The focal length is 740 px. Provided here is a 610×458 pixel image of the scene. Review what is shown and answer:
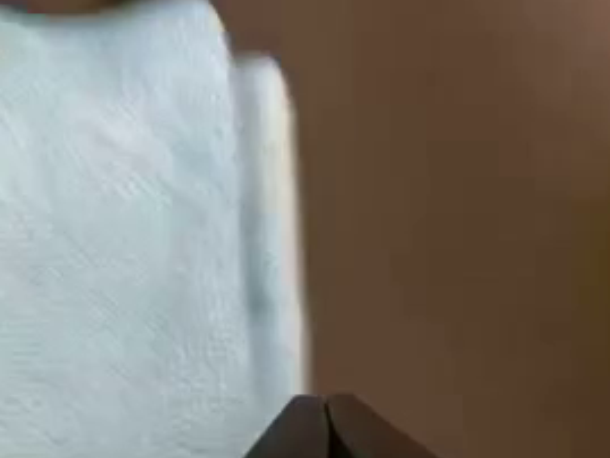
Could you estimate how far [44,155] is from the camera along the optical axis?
16.5 cm

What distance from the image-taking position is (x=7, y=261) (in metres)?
0.15

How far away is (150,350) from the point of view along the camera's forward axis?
0.14 m

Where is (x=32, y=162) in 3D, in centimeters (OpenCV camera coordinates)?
(-6.2, -1.5, 16.3)

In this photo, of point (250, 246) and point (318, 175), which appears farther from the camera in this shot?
point (318, 175)

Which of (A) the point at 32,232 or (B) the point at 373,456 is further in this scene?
(A) the point at 32,232

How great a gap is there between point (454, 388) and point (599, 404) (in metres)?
0.03

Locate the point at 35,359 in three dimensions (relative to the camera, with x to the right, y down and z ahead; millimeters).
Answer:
(-53, 25, 138)

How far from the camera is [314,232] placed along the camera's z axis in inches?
7.15

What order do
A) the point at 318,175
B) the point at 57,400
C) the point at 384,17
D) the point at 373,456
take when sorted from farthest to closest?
1. the point at 384,17
2. the point at 318,175
3. the point at 57,400
4. the point at 373,456

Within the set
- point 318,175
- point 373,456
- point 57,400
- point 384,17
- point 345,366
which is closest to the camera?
point 373,456

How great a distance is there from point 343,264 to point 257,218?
25mm

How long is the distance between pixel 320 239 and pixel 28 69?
0.270ft

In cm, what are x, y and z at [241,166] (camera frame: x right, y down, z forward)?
(-1.5, -1.4, 17.2)

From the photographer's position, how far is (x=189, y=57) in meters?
0.18

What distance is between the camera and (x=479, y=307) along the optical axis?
0.17 metres

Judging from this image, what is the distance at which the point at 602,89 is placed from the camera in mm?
226

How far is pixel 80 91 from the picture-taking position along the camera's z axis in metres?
0.18

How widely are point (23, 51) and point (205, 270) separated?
76mm

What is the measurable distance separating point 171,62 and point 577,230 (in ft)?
0.36

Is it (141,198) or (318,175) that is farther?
(318,175)

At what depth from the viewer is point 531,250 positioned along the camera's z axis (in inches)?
7.29

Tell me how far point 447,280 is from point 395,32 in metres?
0.09
